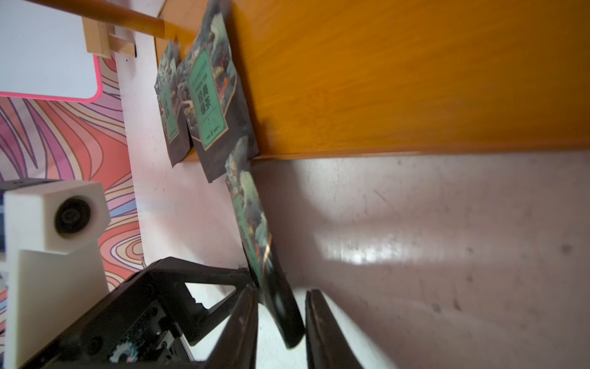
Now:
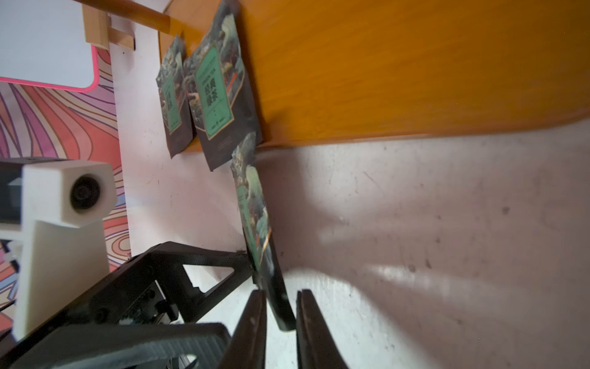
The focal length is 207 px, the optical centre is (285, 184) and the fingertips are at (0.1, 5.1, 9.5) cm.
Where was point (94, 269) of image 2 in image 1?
[88, 295]
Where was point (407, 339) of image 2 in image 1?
out of view
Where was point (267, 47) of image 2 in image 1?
[259, 48]
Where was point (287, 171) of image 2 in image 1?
[287, 185]
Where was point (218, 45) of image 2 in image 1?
[208, 48]
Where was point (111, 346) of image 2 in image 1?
out of view
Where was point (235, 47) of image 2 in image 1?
[226, 50]
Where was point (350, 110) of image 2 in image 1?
[354, 120]
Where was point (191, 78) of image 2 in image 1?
[184, 85]
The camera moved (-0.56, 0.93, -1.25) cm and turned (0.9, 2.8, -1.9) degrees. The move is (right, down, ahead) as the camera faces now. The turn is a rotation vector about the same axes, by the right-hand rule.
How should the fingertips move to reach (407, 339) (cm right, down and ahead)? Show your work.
Same point in image 1: out of view, so can't triangulate
Estimated depth: about 8.6 cm
Right of the camera: about 5.1 cm
Down from the camera: about 6.0 cm
Offset = (right, down, depth) - fingertips = (5.1, 6.0, 8.6) - (0.1, 5.1, 9.5) = (5.0, 0.9, -0.9) cm
Is that point where the fingertips would close? no
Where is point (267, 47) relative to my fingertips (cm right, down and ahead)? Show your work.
Same point in image 1: (259, 48)
Lens distortion: small
Corrected for the turn = (259, 48) rotated by (-0.9, -2.8, 1.9) degrees = (253, 51)
Disparity in x = 253 - 267 = -14 px
Pixels from centre = 253 - 285 = -32 px
Depth = (focal length * move right - pixels from centre * move ahead) / disparity = (207 * (-0.56) - (-32) * (-1.25)) / (-14) = (-115.92 - 40) / (-14) = -155.92 / (-14) = 11.1 cm
Right of the camera: about -1.0 cm
Down from the camera: about -6.9 cm
Offset = (right, down, depth) - fingertips = (-1.0, -6.9, 11.1) - (0.1, 5.1, 9.5) = (-1.1, -12.0, 1.6) cm
Is that point where the fingertips would close? no
